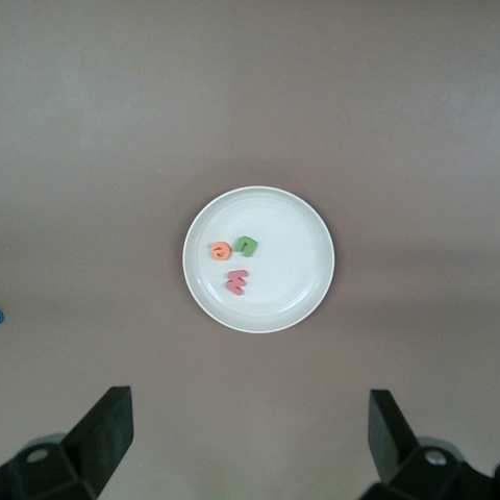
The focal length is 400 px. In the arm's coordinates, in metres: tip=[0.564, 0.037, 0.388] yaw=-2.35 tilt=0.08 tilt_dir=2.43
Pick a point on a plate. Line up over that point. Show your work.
Plate: pixel (285, 281)
Going straight down, the gripper lands at: (268, 241)
Error right in the image: about 0.023 m
Error up in the image: about -0.057 m
Image right, in the arm's axes = (cos(yaw), sin(yaw)) = (cos(-2.35), sin(-2.35)) = (-0.703, -0.711)
Image up, in the arm's axes = (-sin(yaw), cos(yaw)) = (0.711, -0.703)
Move = error right * image right + error up * image up = 0.023 * (-0.703, -0.711) + (-0.057) * (0.711, -0.703) = (-0.057, 0.024) m
Target = tip + move = (0.564, 0.037) + (-0.057, 0.024) = (0.507, 0.061) m
Distance to move = sqrt((-0.057)^2 + 0.024^2) = 0.062 m
Lined up to begin with (within 0.02 m)? 0.062 >= 0.02, so no
